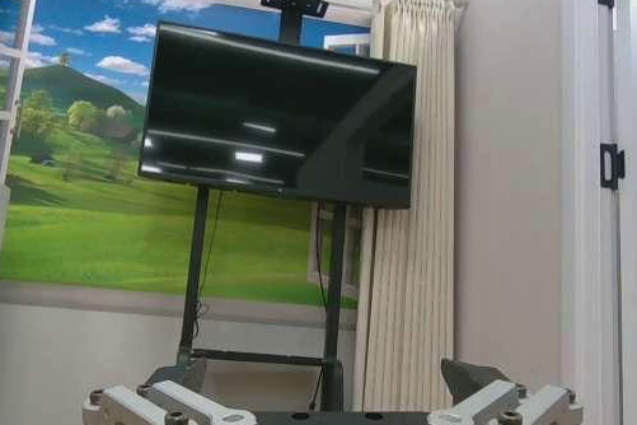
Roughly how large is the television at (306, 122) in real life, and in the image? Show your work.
True size: about 96.3 cm
Edges: (147, 100), (412, 137)
Size in pixels = sqrt((412 - 147)^2 + (137 - 100)^2) = 268 px
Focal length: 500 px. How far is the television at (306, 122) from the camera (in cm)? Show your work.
Depth = focal length * true size / size in pixels = 500 * 96.3 / 268 = 179.7 cm
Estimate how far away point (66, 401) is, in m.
1.797
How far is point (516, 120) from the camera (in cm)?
166.0
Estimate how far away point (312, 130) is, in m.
1.803
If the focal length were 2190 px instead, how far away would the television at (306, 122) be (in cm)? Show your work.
Depth = focal length * true size / size in pixels = 2190 * 96.3 / 268 = 786.9 cm
